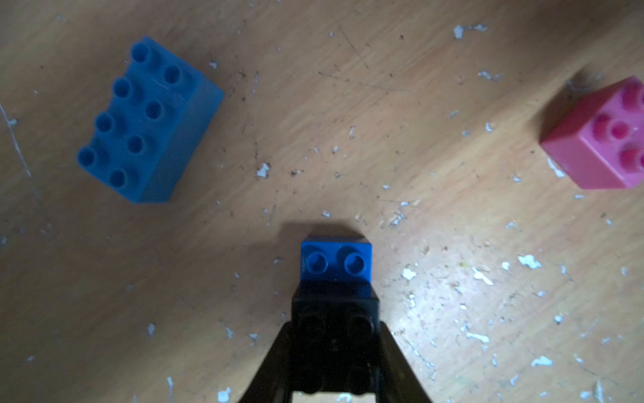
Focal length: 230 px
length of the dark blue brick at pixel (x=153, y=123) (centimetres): 5.8
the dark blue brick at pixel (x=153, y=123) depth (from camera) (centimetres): 9.6
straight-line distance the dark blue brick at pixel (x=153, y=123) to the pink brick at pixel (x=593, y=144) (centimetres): 18.3
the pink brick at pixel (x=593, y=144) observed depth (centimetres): 9.2
